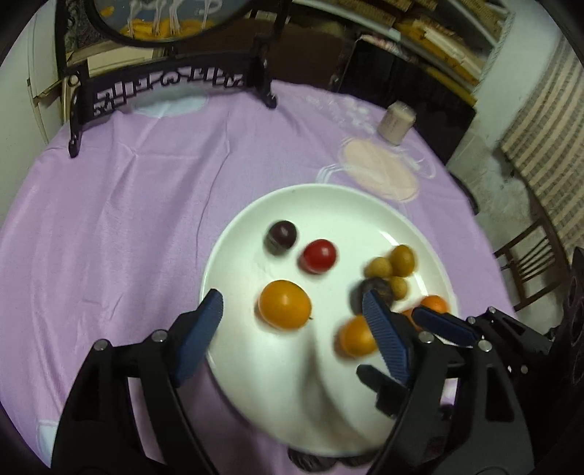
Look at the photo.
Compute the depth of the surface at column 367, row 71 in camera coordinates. 207.4 cm
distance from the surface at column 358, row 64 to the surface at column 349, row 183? 286.6 cm
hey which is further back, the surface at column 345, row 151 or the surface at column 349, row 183 the surface at column 345, row 151
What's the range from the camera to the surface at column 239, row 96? 39.0 cm
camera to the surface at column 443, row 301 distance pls 18.3 cm
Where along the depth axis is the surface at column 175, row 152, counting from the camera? 25.7 cm
